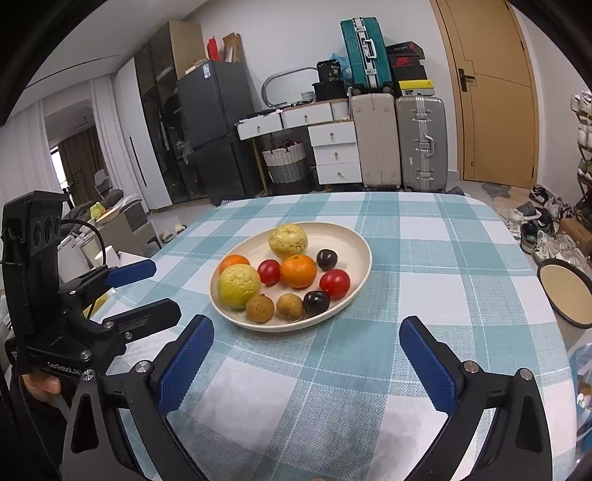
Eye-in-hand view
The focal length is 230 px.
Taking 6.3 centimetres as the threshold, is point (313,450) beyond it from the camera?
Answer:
Yep.
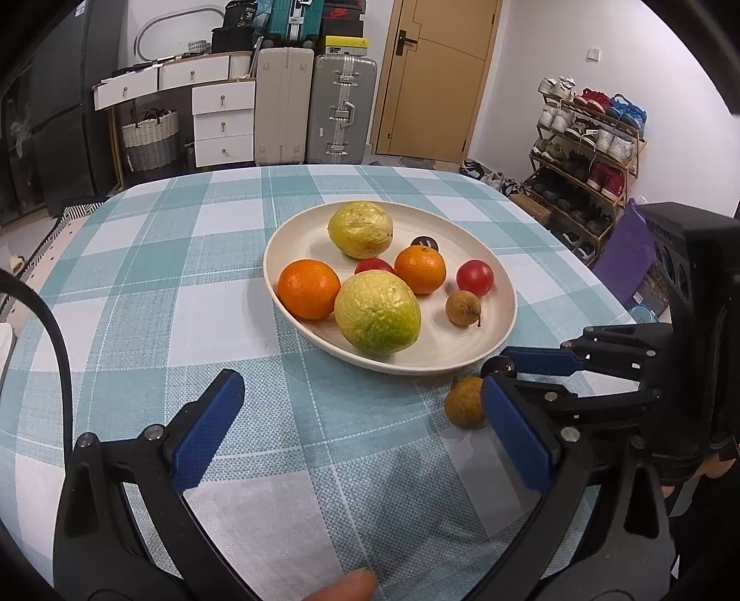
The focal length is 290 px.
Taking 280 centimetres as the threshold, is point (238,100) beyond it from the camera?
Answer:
Nope.
